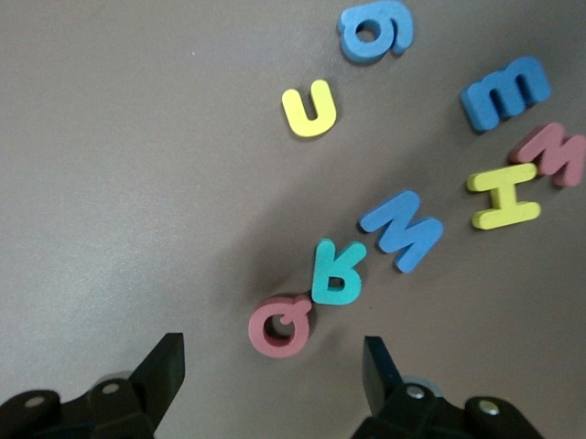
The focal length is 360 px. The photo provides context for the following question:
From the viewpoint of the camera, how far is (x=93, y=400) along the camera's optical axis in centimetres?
10.3

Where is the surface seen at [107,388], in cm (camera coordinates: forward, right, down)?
(10.7, -5.7, 5.0)

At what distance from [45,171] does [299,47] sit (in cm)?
14.4

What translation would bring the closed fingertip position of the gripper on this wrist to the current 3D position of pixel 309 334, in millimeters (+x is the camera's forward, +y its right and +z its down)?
(34, 18, 0)

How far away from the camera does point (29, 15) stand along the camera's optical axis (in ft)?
0.553

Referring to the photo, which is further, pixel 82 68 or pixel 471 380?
pixel 471 380

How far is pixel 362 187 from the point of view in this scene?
18.5 centimetres

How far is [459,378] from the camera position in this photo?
0.668ft

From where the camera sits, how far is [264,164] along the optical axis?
0.182 m

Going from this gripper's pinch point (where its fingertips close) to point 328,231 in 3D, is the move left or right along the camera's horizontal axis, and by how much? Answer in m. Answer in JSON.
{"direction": "right", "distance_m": 0.027}

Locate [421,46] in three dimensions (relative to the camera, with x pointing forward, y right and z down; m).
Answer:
(0.174, 0.062, -0.088)

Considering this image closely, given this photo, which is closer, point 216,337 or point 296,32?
point 296,32

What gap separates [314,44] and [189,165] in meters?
0.086

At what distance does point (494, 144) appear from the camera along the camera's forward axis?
7.18 inches

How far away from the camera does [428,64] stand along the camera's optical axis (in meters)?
0.175

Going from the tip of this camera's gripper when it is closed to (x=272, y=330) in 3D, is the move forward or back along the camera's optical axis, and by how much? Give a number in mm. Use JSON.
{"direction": "forward", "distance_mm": 34}

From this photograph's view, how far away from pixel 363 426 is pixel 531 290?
159 millimetres

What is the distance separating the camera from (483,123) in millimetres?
174

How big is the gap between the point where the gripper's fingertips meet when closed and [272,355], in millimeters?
30

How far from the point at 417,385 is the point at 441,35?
160 mm

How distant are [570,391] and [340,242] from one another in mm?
164

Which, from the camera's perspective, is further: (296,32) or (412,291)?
(412,291)

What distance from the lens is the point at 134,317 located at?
0.195 meters

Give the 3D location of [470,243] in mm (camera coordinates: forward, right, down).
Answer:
(191, 94, 11)

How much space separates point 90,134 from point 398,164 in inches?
6.22
